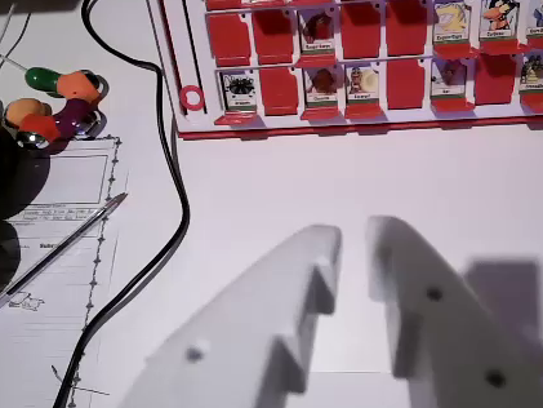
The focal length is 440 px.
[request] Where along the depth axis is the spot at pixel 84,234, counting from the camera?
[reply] About 36.1 centimetres.
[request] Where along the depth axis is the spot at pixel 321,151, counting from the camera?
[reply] About 34.5 centimetres.
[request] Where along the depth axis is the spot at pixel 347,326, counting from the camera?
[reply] About 30.4 centimetres.
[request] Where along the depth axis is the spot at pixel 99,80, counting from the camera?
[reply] About 40.2 centimetres.
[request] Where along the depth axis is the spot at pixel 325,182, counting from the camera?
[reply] About 33.7 centimetres.
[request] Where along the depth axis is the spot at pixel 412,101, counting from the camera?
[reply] About 32.1 centimetres.
